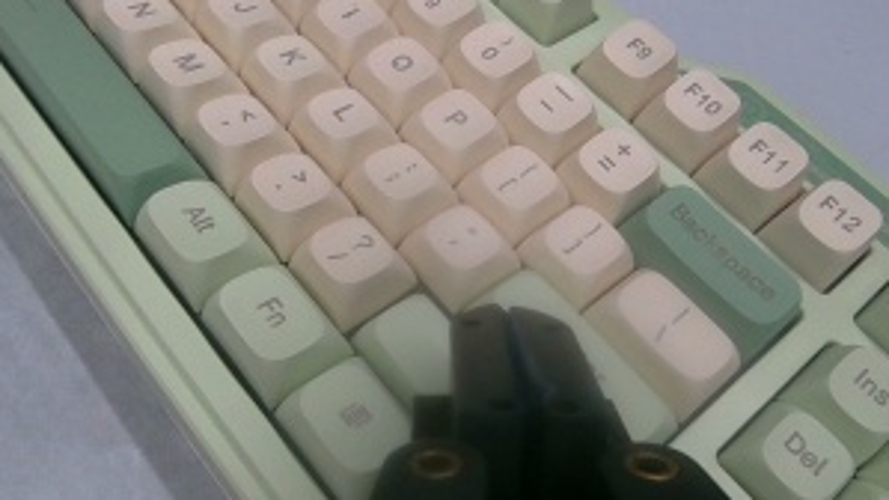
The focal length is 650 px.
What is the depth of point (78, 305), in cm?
13.5
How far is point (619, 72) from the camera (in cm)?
14.4
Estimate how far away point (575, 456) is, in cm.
7.6
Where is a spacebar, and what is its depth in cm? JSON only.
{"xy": [126, 147], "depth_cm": 12.2}
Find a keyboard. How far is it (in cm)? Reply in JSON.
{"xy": [319, 165], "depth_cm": 13.1}
